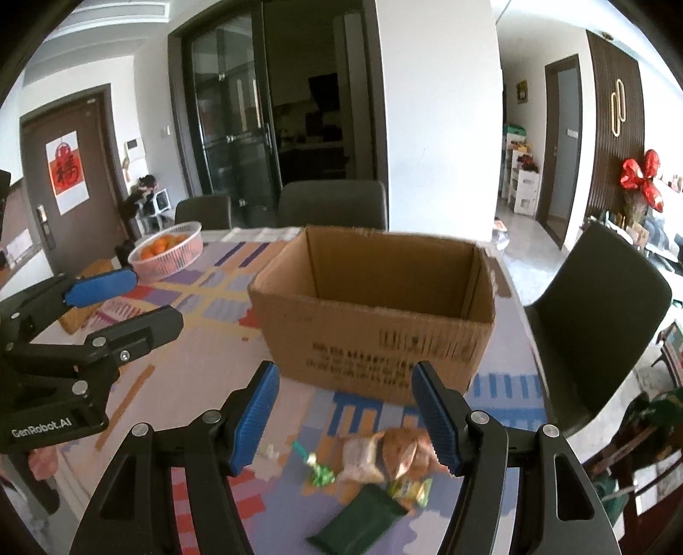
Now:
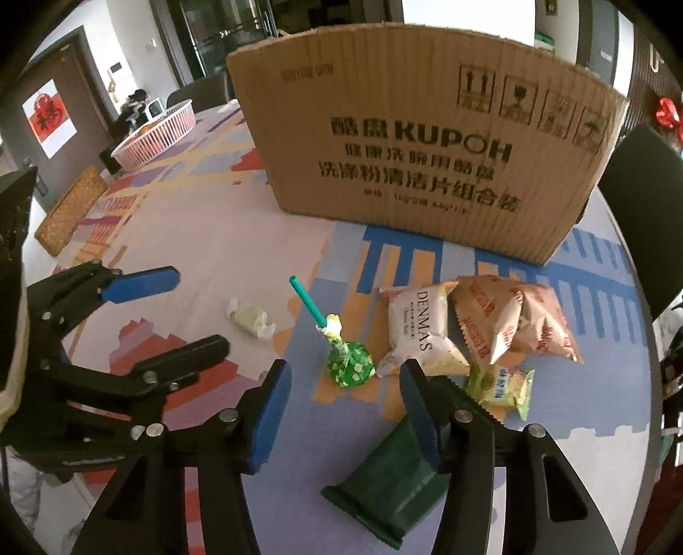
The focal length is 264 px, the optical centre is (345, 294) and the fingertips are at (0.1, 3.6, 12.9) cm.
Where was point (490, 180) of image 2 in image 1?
[404, 377]
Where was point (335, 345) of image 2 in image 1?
[313, 467]
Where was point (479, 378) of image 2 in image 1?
[394, 484]
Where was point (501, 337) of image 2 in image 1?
[403, 464]
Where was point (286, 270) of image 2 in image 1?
[284, 417]
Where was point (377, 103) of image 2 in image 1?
[337, 341]
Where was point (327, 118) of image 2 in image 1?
[310, 341]
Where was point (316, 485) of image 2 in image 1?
[300, 539]
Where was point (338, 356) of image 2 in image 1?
[314, 471]
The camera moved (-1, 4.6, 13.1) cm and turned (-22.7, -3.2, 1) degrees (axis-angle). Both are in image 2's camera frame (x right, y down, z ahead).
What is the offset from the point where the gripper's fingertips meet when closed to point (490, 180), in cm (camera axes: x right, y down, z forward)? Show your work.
Match in image 1: (404, 377)
Lens distortion: too large to triangulate
Depth ≈ 12.4 cm
Right of the camera ≈ 8.3 cm
Down from the camera ≈ -6.5 cm
From the fingertips = (right, down, depth) - fingertips = (8.3, -6.5, 12.4) - (0.1, 3.6, 12.9) = (8.2, -10.1, -0.5) cm
Between the fingers? no
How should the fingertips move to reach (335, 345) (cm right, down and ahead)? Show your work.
Match in image 1: (313, 467)
Lens distortion: too large to triangulate
Depth ≈ 12.5 cm
Right of the camera = (x - centre x) × depth / focal length = (335 - 345) × 12.5 / 264 = -0.5 cm
Down from the camera = (y - centre y) × depth / focal length = (345 - 294) × 12.5 / 264 = 2.4 cm
From the fingertips = (right, down, depth) - fingertips = (-0.5, 2.4, 12.5) - (0.1, 3.6, 12.9) = (-0.6, -1.2, -0.4) cm
Between the fingers? maybe
